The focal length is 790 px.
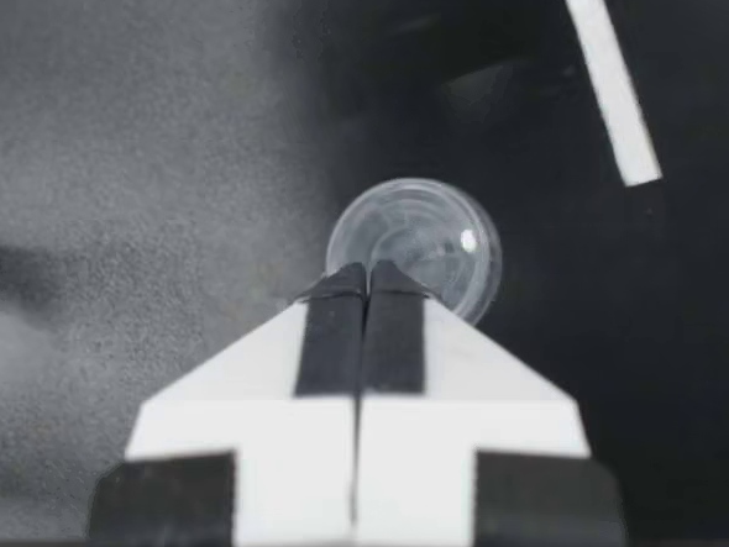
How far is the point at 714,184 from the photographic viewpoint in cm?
20.5

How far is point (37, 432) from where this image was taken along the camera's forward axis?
0.885 feet

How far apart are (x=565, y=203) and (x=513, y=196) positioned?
0.048 feet

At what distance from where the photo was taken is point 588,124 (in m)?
0.221

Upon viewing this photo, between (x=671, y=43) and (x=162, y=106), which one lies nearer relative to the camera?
(x=671, y=43)

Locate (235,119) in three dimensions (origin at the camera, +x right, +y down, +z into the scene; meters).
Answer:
(-0.043, -0.052, 0.266)

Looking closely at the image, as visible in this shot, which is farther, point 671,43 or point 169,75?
point 169,75

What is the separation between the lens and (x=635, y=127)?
0.216m

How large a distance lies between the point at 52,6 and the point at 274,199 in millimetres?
137

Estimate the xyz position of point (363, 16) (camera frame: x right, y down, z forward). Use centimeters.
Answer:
(0.0, -8.3, 25.6)

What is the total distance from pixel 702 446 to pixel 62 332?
0.679 feet

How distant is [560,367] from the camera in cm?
20.9

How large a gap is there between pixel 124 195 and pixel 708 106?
0.620 feet

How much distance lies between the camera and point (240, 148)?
0.263m

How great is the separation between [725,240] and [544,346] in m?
0.053

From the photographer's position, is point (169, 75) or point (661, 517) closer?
point (661, 517)

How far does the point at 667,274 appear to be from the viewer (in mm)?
205

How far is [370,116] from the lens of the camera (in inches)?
9.72

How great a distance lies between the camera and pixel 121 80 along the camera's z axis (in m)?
0.289

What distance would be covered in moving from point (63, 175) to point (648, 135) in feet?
0.663

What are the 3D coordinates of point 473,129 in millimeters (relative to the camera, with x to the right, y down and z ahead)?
(32, -43, 233)
